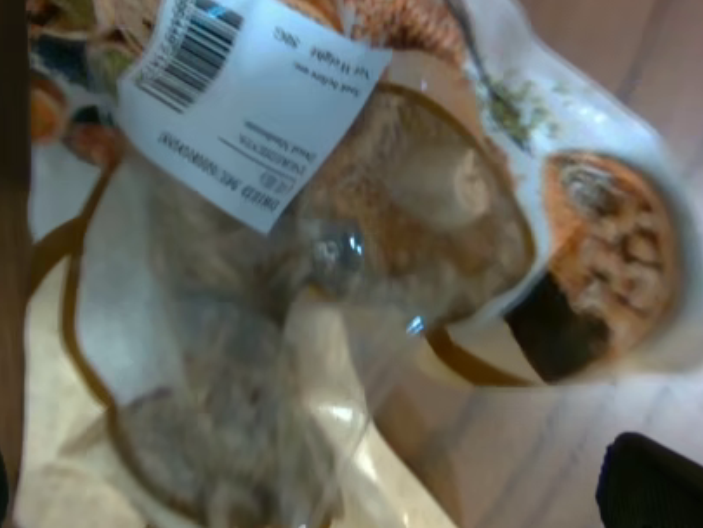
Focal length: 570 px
Would you say the spot at pixel x=500, y=487 or the spot at pixel x=530, y=125 is farther from the camera? Answer: The spot at pixel x=500, y=487.
Compare the depth of the spot at pixel x=533, y=294 and the spot at pixel x=688, y=115. Which is farther? Answer: The spot at pixel x=688, y=115.
What depth would a depth sensor at the camera report for the spot at pixel x=96, y=238 (inches)? Answer: Approximately 5.5 inches.
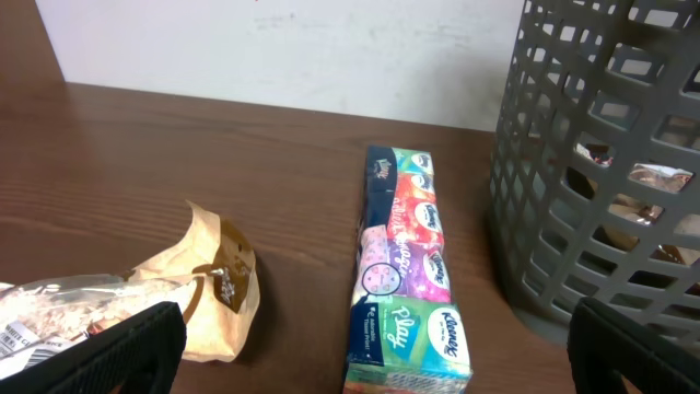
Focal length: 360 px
Would you say the spot at pixel x=387, y=204 or the spot at pixel x=465, y=192 is farther from the camera? Answer: The spot at pixel x=465, y=192.
Compare the depth of the spot at pixel x=41, y=127 and the spot at pixel x=550, y=290. Which is farther? Answer: The spot at pixel x=41, y=127.
What depth would a depth sensor at the camera report for the spot at pixel x=23, y=147 (inches)? Answer: Approximately 17.5 inches.
